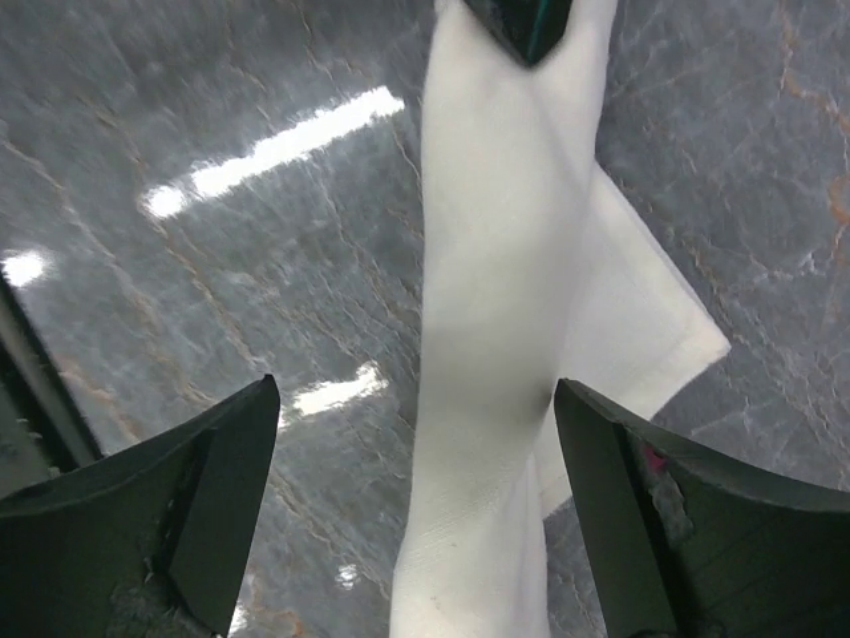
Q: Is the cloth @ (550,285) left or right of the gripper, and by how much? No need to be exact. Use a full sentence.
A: Centering the tool tip on the cloth @ (550,285) calls for a sideways translation of 4 cm right.
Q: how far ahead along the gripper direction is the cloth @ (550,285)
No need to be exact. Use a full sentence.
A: In the pointing direction, the distance still to close between the jaws and the cloth @ (550,285) is 3 cm.
